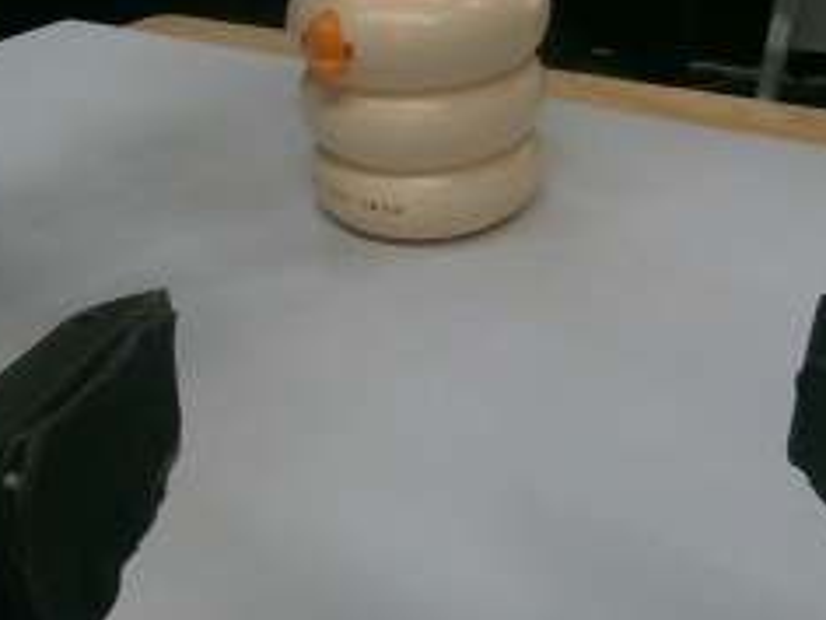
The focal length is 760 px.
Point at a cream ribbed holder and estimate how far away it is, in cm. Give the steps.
Pixel: (421, 78)
Edges: (303, 111), (542, 78)
Size in pixels = √((542 − 303)² + (111 − 78)²) = 241 px
Actual size ≈ 9.5 cm
Distance = focal length × actual size / size in pixels = 760 × 9.5 / 241 = 30.0 cm
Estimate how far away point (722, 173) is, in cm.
34.9
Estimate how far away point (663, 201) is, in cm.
33.3
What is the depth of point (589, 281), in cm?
28.8
